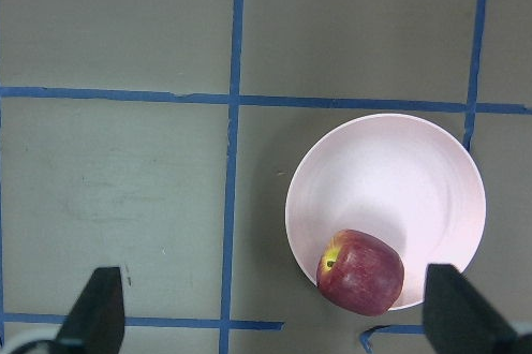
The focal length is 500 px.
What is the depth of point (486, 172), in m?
0.514
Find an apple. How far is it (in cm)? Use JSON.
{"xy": [359, 275], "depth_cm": 44.8}
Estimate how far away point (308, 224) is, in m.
0.509
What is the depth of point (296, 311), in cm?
53.1
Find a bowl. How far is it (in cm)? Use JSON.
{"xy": [390, 176], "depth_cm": 50.9}
